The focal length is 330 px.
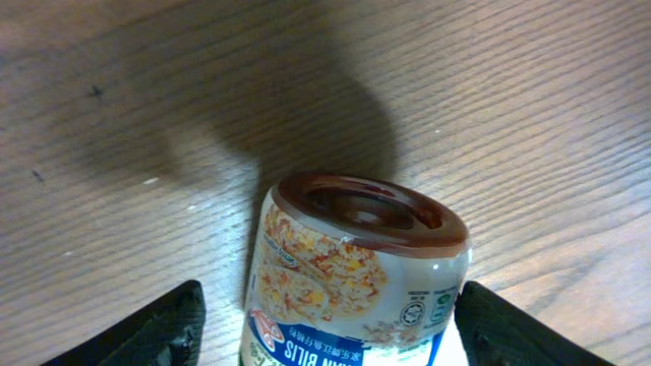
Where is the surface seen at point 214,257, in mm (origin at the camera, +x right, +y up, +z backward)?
(-48, -31, -139)

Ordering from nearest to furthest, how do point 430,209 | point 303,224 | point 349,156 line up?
point 303,224 < point 430,209 < point 349,156

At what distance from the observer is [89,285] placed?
0.132 meters

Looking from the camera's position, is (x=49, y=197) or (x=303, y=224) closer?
(x=303, y=224)

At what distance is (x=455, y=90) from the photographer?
137 mm

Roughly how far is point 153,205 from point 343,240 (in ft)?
0.289

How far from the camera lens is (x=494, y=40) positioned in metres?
0.134

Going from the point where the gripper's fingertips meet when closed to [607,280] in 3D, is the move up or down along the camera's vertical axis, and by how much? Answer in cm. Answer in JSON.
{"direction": "down", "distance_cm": 2.0}

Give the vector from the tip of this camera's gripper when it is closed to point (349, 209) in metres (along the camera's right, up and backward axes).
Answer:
(0.008, 0.024, -0.022)

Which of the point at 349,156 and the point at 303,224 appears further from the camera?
the point at 349,156

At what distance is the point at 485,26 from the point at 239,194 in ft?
0.393

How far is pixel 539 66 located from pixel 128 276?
0.194 meters

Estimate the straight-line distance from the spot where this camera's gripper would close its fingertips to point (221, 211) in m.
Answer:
0.061

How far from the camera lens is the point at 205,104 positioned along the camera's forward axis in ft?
0.398

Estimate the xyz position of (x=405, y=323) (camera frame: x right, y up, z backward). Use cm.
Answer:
(1.9, -3.5, -8.3)

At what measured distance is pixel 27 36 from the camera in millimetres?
106

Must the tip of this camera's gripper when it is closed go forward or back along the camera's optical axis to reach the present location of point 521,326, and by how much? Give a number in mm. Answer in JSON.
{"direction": "back", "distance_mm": 29}

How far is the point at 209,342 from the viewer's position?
0.150 m

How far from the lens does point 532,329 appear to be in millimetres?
65

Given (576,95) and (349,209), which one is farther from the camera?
(576,95)

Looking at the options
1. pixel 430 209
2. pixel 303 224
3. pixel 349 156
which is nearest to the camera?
pixel 303 224

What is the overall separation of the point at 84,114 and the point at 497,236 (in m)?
0.182

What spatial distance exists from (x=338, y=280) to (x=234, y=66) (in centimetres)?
8.5

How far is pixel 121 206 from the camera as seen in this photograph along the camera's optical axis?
12.6cm

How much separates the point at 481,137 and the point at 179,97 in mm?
125

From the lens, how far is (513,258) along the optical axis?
0.548 feet

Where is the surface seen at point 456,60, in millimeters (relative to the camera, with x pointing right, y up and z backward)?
(52, 50, -133)
